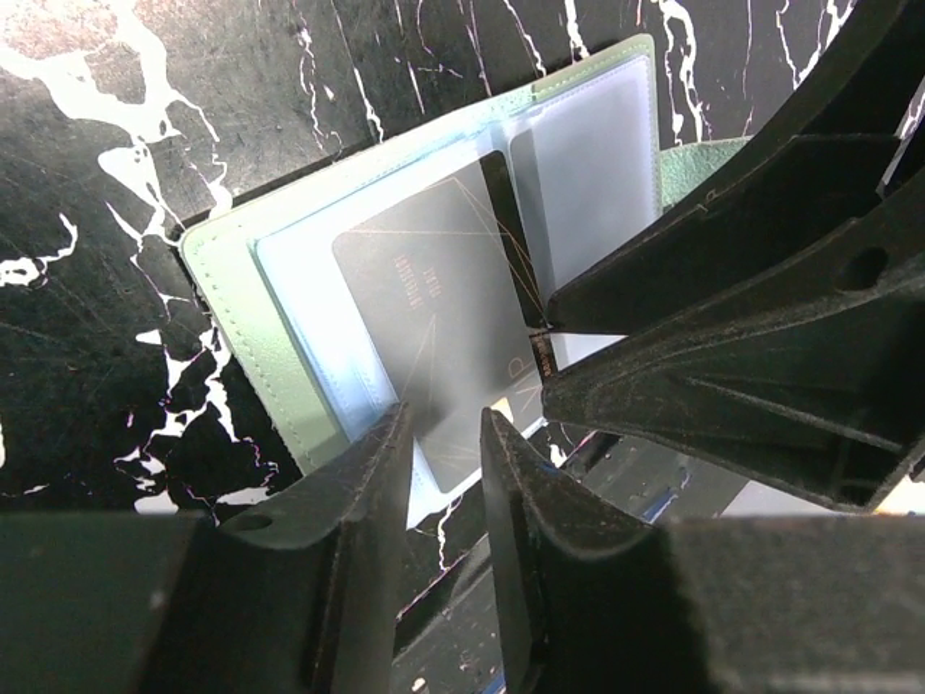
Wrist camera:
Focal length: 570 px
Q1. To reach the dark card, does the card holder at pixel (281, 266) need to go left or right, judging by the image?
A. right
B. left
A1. A. right

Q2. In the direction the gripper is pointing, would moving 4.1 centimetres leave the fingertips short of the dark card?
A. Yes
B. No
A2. B. No

